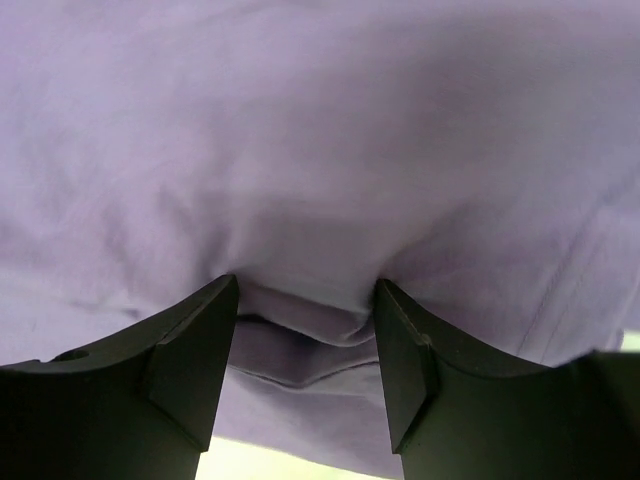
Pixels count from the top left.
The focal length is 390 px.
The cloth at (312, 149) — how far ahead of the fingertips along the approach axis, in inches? About 0.8 inches.
